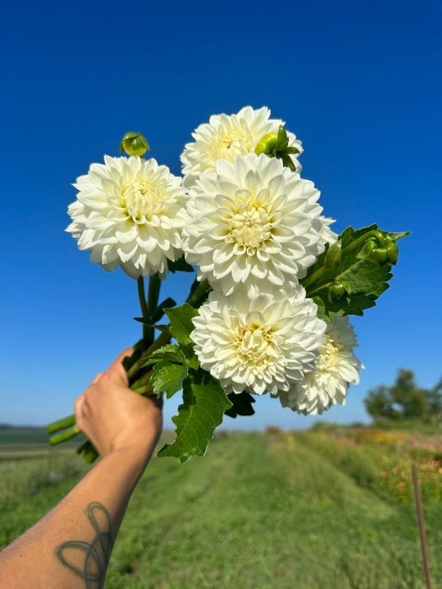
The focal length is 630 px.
- need width of the bouquet of white dahlia
In m, please. Return JSON.
- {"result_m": 0.262}
- Any idea how wide the white dahlia flower near (252, 224) is, in m? Return JSON.
- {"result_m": 0.107}
- Judging from the image, how far is the bouquet of white dahlia near (237, 280) from the white dahlia flower near (252, 224), in m? Return JSON.
- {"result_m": 0.045}
- Depth of the bouquet of white dahlia from the viewer, in m? Return JSON.
- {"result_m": 0.477}
